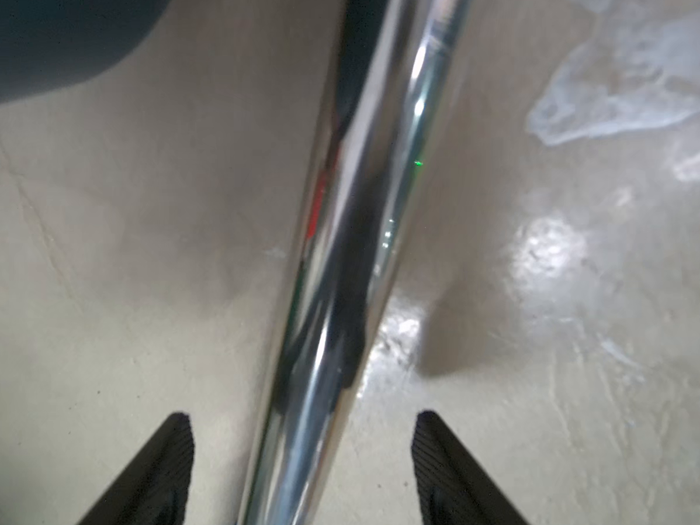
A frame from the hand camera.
wrist view, how much up or down to line the jaws with the chrome shaft?
(A) 7.3 cm down (B) 7.3 cm up
(B) 7.3 cm up
Relative to my fingertips, how far to the side is the chrome shaft?
(A) 2.1 cm left (B) 2.1 cm right
(B) 2.1 cm right
depth from camera for the chrome shaft
(A) 13.4 cm (B) 22.9 cm (C) 7.9 cm
(C) 7.9 cm
